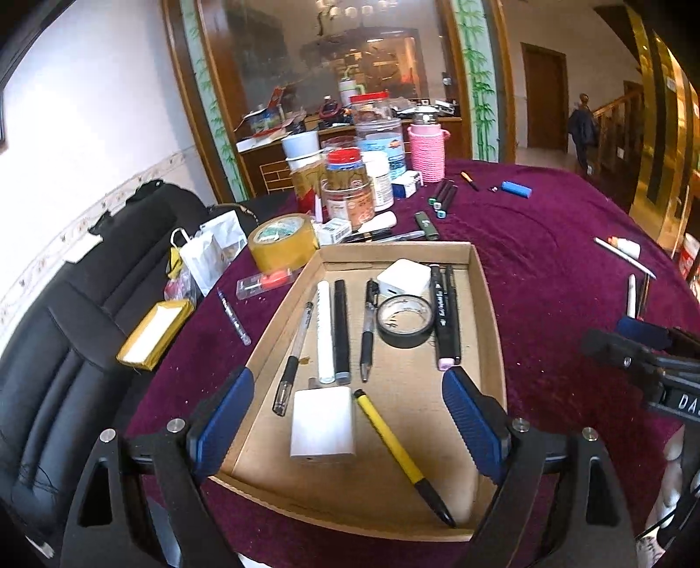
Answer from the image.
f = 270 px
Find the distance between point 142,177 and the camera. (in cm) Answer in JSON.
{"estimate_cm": 109.6}
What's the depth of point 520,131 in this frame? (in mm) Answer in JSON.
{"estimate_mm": 3286}
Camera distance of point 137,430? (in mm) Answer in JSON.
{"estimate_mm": 216}
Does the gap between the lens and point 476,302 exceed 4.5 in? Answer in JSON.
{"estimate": true}
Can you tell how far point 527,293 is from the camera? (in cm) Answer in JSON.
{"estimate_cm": 27.8}
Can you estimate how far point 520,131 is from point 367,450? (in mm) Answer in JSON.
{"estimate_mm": 5181}
